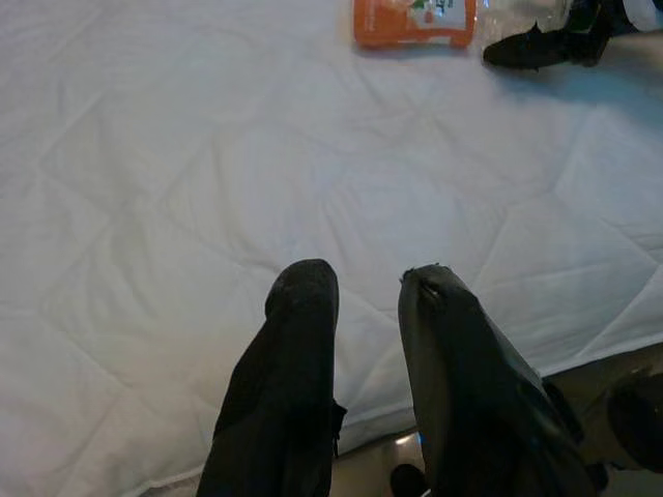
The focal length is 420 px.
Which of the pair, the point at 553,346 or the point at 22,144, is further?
the point at 22,144

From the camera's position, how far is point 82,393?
0.282 metres

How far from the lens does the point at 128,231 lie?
1.059 ft

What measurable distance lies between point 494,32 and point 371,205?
7.41 inches

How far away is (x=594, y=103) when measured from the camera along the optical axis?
1.066ft

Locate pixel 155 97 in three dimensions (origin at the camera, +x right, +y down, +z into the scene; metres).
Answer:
(-0.159, -0.137, 0.381)

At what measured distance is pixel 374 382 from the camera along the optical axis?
0.299 metres

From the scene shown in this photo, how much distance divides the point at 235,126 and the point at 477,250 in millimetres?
218

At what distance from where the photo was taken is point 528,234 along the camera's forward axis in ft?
0.992

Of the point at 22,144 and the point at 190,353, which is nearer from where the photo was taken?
the point at 190,353

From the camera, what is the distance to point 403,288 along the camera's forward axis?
0.095 metres

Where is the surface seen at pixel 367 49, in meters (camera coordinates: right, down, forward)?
(0.031, -0.177, 0.373)

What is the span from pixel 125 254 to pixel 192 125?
12.3 centimetres

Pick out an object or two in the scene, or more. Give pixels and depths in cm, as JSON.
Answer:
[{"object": "bottle", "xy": [412, 20], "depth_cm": 34.0}]

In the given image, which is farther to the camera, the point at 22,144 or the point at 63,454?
the point at 22,144

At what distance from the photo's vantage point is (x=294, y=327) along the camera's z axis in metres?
0.073

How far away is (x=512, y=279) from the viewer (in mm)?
300

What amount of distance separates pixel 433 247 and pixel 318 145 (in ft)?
0.400
